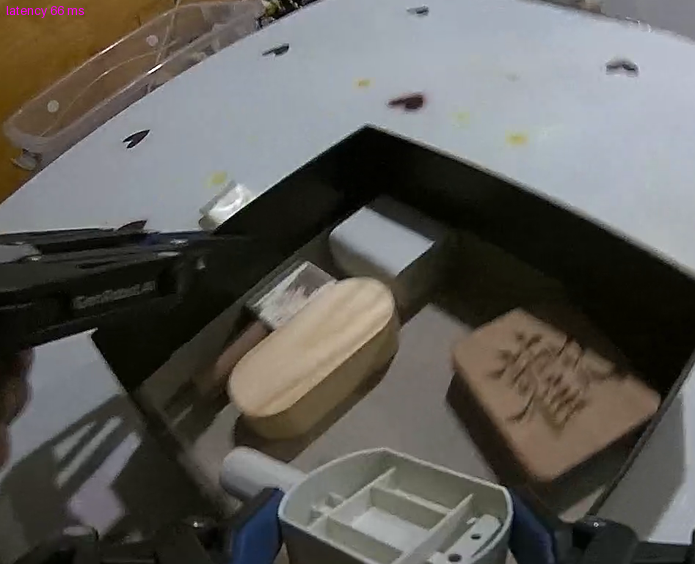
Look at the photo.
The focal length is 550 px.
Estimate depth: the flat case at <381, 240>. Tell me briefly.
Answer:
Roughly 10.8 inches from the viewpoint.
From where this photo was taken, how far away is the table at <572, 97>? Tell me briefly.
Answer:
Approximately 15.5 inches.
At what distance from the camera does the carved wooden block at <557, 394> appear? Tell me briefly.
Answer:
Around 8.1 inches.
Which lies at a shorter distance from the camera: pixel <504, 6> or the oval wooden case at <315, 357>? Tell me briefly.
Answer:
The oval wooden case at <315, 357> is the nearer one.
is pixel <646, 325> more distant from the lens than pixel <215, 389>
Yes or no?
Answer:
No.
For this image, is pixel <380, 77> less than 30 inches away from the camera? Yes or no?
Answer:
Yes.
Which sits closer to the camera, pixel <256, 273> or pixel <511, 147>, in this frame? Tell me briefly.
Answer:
Going with pixel <256, 273>.
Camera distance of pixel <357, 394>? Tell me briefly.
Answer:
Around 9.8 inches.
